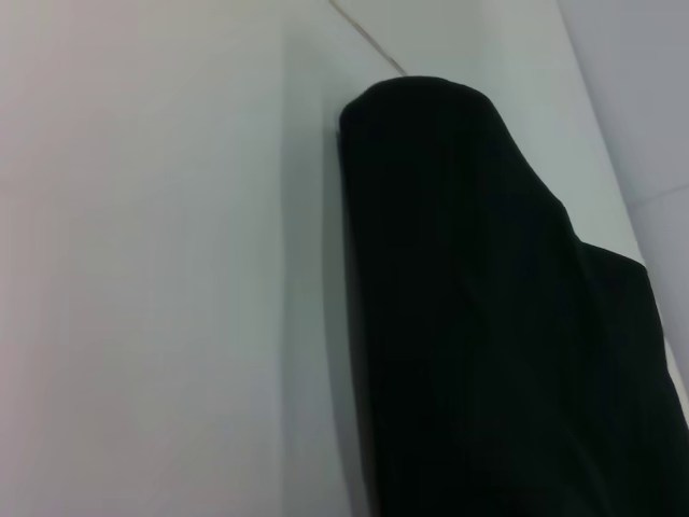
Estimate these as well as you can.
<question>how much behind pixel column 19, row 277 is pixel column 684, row 78
[a] 1517 millimeters
[b] 1048 millimeters
[c] 500 millimeters
[d] 724 millimeters</question>
<answer>[d] 724 millimeters</answer>
<question>pixel column 294, row 29 or pixel column 167, row 95 nearer to camera
[a] pixel column 294, row 29
[b] pixel column 167, row 95</question>
<answer>[b] pixel column 167, row 95</answer>
<question>If I'm looking through this camera, how far away is pixel column 313, row 119?
[a] 903 millimeters
[b] 254 millimeters
[c] 479 millimeters</question>
<answer>[b] 254 millimeters</answer>
